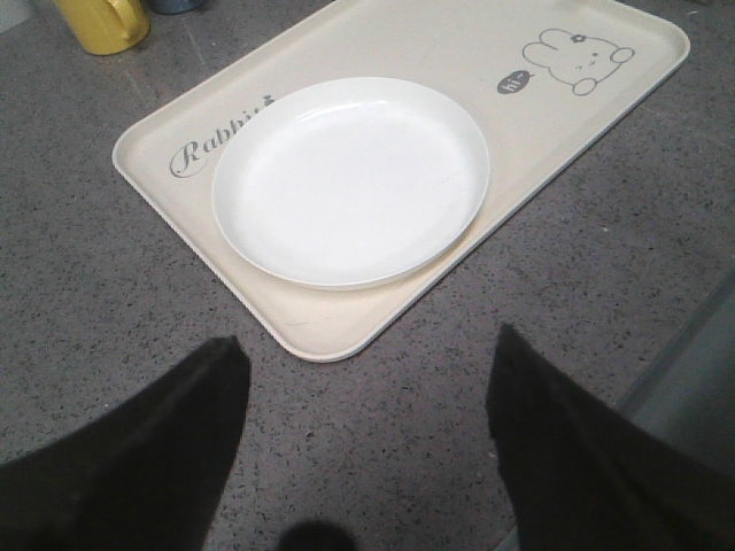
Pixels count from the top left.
**Question:** which of the spot at [2, 38] and the spot at [6, 390] does the camera see from farther away
**Answer:** spot at [2, 38]

**Question:** Depth estimate for the spot at [345, 222], please. Give it in centimeters. Round it.
**Answer:** 37

**Question:** depth of the spot at [588, 149]
Give it in centimeters. Round it.
**Answer:** 38

**Question:** Guess how far the spot at [445, 209] is from the lens. Give it in centimeters. Round it.
**Answer:** 36

